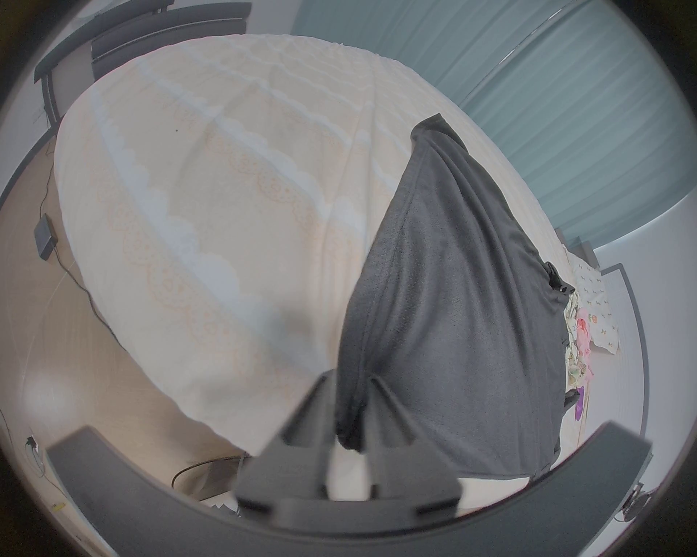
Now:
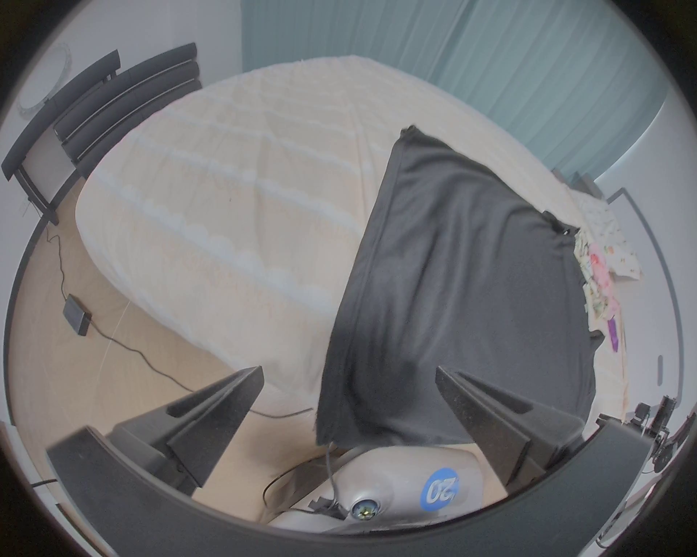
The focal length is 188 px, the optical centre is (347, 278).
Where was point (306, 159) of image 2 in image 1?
[290, 111]
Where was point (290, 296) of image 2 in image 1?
[177, 262]
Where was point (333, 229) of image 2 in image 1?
[279, 190]
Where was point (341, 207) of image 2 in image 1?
[305, 169]
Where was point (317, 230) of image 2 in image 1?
[255, 185]
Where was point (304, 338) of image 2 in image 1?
[174, 331]
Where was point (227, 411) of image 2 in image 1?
on the gripper
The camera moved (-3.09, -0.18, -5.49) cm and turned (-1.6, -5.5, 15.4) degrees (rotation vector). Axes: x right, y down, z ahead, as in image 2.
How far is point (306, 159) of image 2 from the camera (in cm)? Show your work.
Match in image 1: (290, 111)
Lens distortion: too large to triangulate
Estimated depth ≈ 18.7 cm
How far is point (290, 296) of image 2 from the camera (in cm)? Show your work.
Match in image 1: (177, 262)
Lens distortion: too large to triangulate
Estimated depth ≈ 13.1 cm
